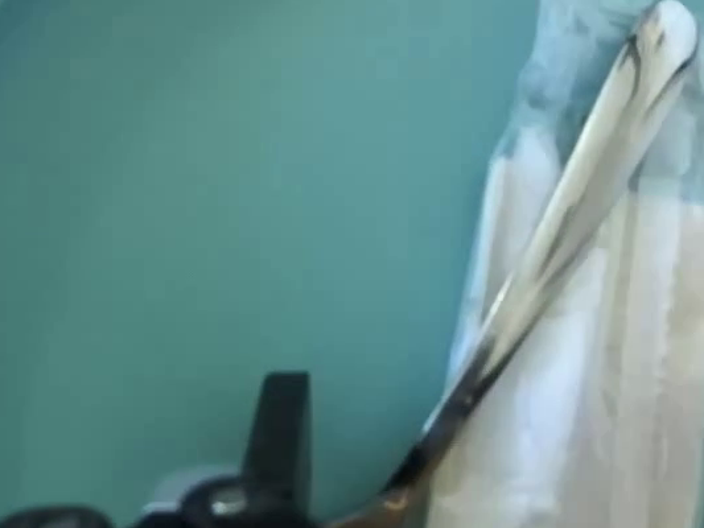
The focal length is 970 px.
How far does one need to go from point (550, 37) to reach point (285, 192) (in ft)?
0.184

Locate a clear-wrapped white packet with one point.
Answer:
(618, 420)

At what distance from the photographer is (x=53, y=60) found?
0.507ft

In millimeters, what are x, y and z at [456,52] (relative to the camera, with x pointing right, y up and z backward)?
(19, 39, -179)

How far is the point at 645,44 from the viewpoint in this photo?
0.181m

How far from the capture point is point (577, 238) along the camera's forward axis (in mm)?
171

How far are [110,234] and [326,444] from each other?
51 millimetres

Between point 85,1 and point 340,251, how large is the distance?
0.191 feet

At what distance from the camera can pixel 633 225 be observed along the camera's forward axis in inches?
6.84

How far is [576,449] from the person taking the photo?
160mm

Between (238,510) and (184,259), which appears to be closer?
(238,510)

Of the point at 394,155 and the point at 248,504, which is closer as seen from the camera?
the point at 248,504

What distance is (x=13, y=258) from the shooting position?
0.503 ft

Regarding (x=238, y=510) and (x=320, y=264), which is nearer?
(x=238, y=510)

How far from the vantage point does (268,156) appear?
6.68 inches

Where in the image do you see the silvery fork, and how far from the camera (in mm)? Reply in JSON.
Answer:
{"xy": [564, 221], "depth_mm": 172}

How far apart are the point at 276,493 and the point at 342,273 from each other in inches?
2.22

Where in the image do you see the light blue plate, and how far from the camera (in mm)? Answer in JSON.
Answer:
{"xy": [90, 221], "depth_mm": 159}

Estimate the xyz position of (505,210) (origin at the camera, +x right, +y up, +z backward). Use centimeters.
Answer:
(2.7, 0.9, -17.1)

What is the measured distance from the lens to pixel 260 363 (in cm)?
16.7
